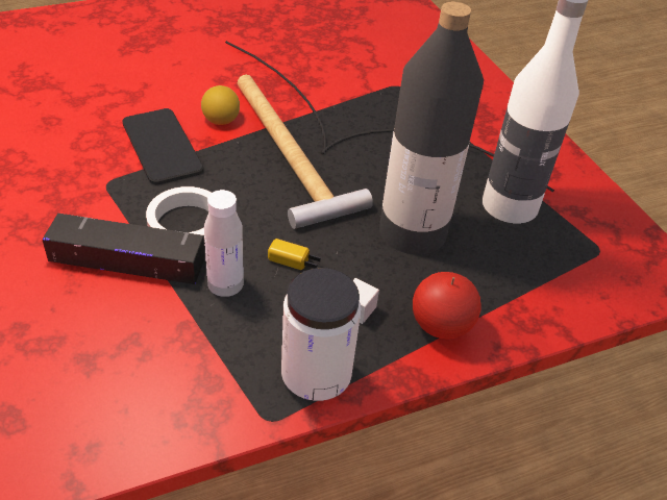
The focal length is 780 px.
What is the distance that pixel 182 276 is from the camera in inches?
35.82

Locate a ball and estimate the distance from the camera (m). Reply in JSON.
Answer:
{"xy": [220, 105], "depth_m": 1.103}

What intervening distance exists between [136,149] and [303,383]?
46.9 cm

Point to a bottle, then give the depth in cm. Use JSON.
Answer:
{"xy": [223, 245], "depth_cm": 84.8}

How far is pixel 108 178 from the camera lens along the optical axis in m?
1.042

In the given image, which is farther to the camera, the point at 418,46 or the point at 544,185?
the point at 418,46

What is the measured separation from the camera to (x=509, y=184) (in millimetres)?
994

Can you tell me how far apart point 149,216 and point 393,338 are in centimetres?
33.9

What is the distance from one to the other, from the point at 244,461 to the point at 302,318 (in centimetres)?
16.8

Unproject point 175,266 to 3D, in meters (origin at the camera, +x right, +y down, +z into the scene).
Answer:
(-0.184, 0.019, 0.899)

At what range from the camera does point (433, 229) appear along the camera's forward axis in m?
0.952

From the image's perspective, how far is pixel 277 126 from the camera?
110.7 cm

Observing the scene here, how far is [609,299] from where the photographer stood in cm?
94.8

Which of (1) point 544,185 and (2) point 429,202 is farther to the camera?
(1) point 544,185

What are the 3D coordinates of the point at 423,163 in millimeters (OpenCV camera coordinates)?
(101, -98, 877)

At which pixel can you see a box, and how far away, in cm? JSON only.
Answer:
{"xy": [125, 248], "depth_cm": 89.8}

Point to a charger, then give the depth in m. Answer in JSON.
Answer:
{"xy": [291, 254], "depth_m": 0.934}

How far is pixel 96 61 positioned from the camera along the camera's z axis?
1.241 m

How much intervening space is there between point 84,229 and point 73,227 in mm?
14

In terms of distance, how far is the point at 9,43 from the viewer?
4.148ft
